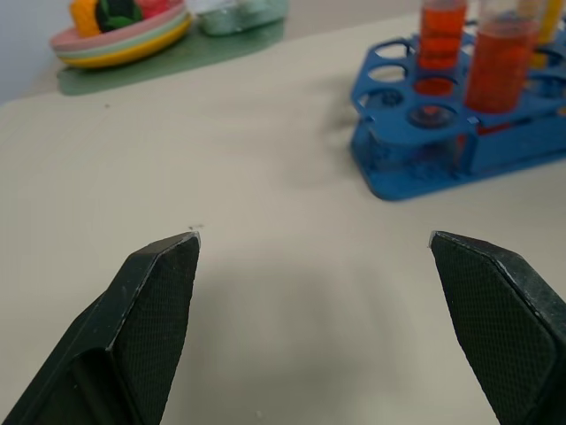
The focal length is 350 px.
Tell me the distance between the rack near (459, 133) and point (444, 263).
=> 123 millimetres
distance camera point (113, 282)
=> 68 millimetres
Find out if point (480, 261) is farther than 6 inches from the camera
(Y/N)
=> N
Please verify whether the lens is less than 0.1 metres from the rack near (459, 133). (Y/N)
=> N
